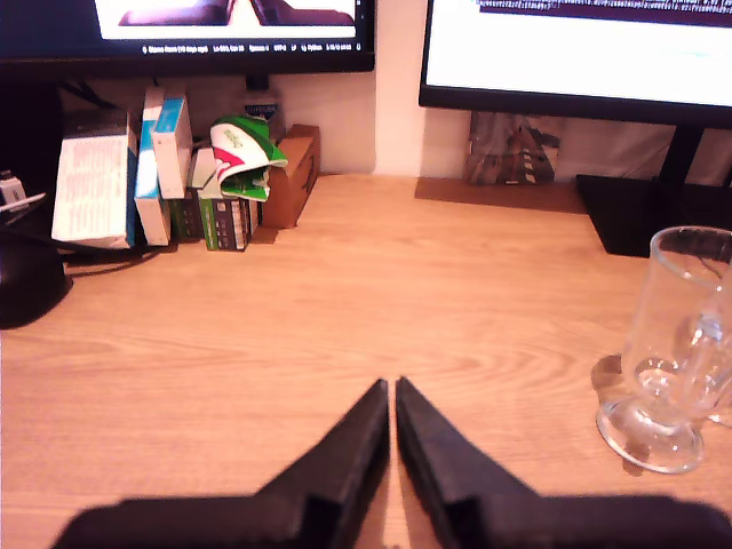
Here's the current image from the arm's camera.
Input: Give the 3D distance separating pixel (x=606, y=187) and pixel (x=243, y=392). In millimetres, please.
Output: 468 mm
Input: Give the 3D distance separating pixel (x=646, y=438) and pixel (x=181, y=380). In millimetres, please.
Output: 267 mm
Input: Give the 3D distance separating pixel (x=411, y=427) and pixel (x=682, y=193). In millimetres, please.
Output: 585 mm
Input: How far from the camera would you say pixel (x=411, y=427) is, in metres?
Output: 0.103 m
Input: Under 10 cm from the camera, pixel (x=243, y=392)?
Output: no
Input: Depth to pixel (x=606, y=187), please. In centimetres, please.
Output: 58.1 cm
